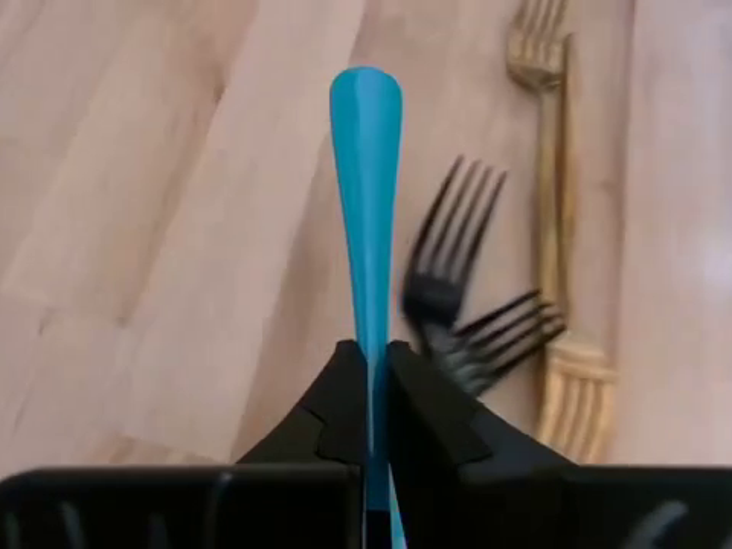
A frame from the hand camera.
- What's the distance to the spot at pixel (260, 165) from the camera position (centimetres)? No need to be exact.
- 19 centimetres.
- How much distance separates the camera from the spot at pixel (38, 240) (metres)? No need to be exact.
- 0.17 metres.
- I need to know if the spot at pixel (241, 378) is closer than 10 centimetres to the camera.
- No.
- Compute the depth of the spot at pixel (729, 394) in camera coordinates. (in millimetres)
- 213 millimetres.
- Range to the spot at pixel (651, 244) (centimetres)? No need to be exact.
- 23 centimetres.
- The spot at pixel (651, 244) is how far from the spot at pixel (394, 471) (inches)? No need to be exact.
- 7 inches.
